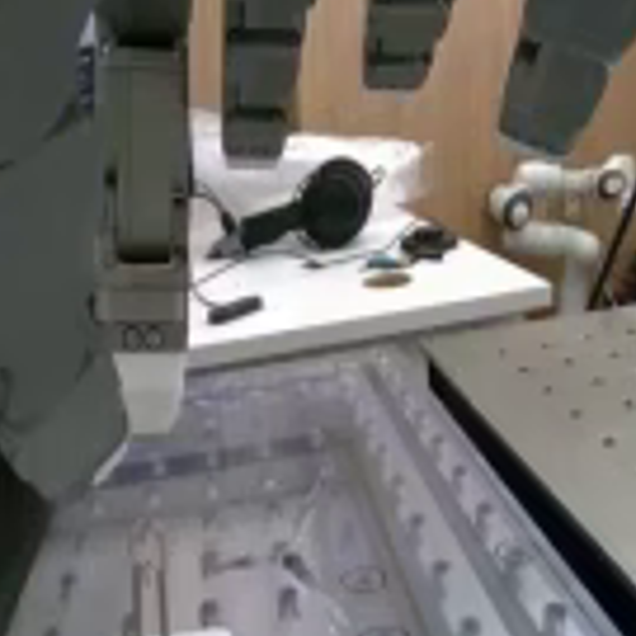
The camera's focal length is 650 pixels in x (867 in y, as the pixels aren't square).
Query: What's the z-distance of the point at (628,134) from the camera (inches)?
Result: Approx. 113.1 in
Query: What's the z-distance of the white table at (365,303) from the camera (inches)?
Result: Approx. 28.4 in
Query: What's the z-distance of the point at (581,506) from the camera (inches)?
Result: Approx. 9.4 in
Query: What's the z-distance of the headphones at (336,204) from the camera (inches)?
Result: Approx. 37.7 in
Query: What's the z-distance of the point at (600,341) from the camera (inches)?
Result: Approx. 14.6 in
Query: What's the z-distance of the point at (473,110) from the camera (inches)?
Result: Approx. 100.8 in
